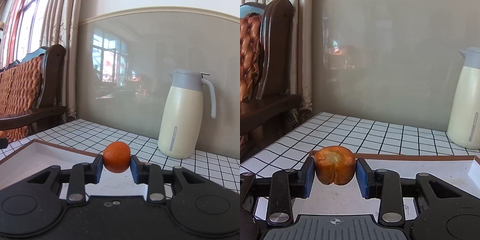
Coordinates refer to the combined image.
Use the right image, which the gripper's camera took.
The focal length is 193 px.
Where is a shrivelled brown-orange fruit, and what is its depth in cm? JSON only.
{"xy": [335, 165], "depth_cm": 13.6}
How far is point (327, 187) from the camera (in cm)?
29.9
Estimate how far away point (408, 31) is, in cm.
54.1
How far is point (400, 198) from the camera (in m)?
0.073
